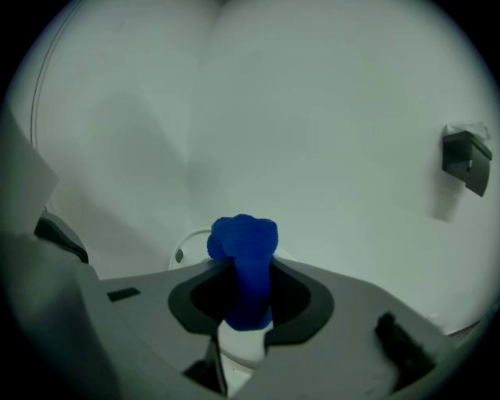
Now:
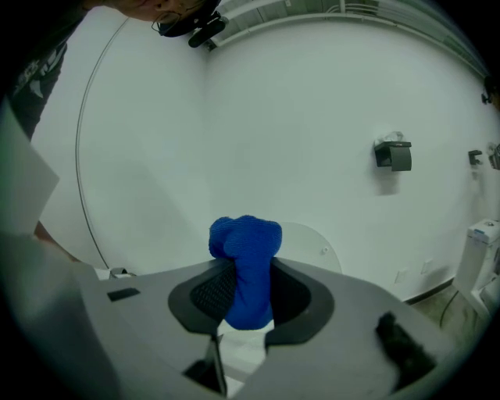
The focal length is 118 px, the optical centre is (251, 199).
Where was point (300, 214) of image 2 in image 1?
[304, 210]
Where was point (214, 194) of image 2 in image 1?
[194, 157]
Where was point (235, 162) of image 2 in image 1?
[223, 112]
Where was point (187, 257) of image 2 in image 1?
[151, 231]
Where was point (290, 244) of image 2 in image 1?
hidden
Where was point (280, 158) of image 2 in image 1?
[290, 107]
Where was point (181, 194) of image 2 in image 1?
[147, 152]
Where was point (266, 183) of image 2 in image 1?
[260, 147]
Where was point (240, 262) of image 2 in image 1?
on the gripper
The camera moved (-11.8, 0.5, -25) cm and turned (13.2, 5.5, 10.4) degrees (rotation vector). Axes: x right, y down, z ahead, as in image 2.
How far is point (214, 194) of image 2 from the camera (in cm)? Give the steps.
Match in image 1: (194, 157)
Lens distortion: too large to triangulate
Depth by eye: about 82.1 cm
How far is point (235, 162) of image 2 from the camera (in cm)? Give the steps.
Match in image 1: (223, 112)
Lens distortion: too large to triangulate
Depth by eye: about 73.2 cm
